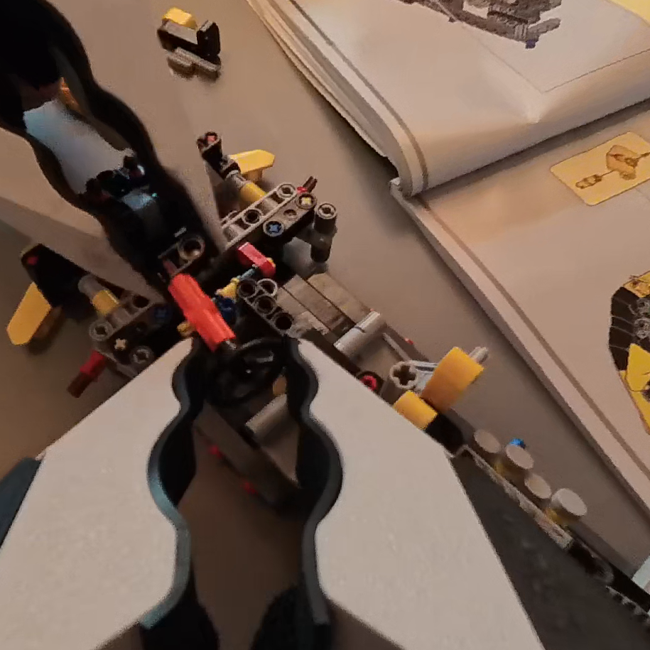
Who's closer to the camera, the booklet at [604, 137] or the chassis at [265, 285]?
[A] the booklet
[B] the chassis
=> [B]
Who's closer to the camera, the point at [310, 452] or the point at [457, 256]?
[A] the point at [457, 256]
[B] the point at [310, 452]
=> [B]
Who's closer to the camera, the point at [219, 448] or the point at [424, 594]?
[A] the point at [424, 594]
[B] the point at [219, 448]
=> [A]
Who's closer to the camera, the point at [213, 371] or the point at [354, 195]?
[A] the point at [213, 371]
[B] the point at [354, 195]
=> [A]
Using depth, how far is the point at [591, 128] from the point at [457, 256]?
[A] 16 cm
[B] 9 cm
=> [B]
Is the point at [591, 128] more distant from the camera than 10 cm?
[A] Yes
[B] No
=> [A]
